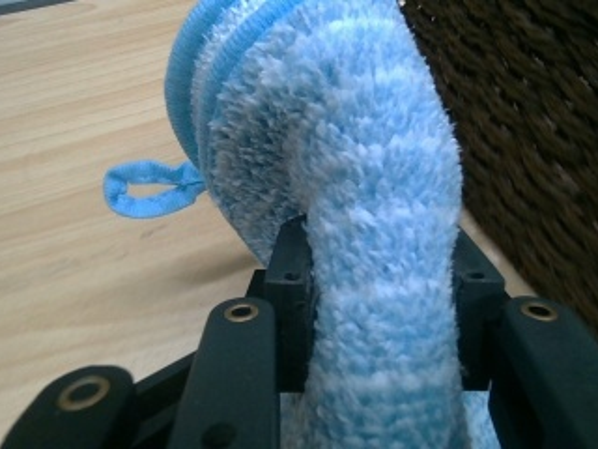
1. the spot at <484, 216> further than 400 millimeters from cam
no
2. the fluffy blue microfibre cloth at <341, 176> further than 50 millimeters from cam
yes
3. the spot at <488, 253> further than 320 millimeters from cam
no
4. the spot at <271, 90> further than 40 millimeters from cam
yes
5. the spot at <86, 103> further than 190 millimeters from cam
yes
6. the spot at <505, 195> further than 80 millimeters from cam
yes
